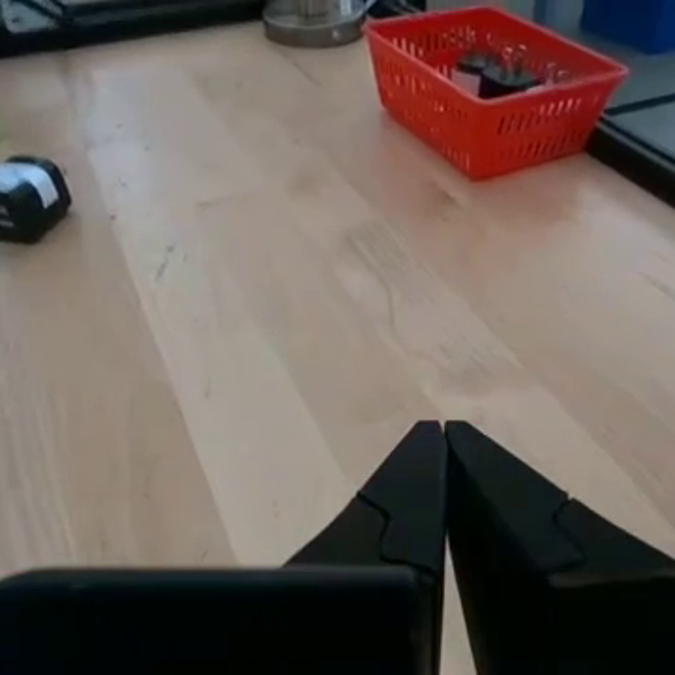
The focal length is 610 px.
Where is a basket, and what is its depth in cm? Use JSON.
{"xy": [501, 134], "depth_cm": 35.5}
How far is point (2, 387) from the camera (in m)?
0.26
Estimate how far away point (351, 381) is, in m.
0.26
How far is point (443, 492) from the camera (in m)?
0.08
